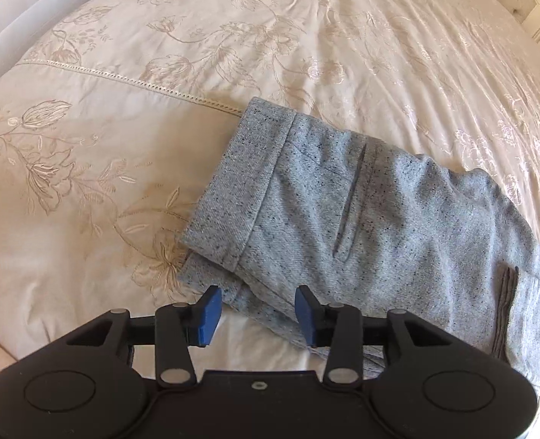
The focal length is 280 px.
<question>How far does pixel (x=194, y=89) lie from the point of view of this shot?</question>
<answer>That's 9.9 inches.</answer>
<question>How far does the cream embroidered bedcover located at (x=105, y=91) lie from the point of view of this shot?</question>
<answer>That's 9.1 inches.</answer>
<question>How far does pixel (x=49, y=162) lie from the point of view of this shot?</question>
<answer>That's 7.5 inches.</answer>
